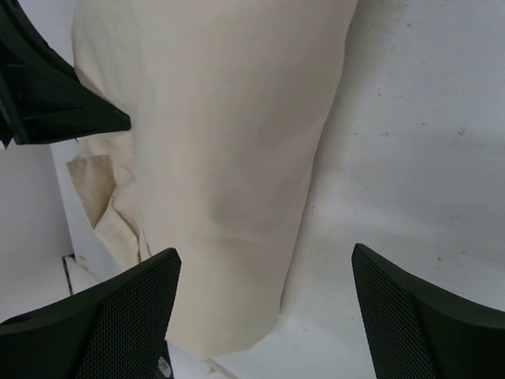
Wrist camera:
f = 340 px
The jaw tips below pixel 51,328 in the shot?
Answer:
no
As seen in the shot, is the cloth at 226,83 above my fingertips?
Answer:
yes
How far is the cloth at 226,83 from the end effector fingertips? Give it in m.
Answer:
0.079
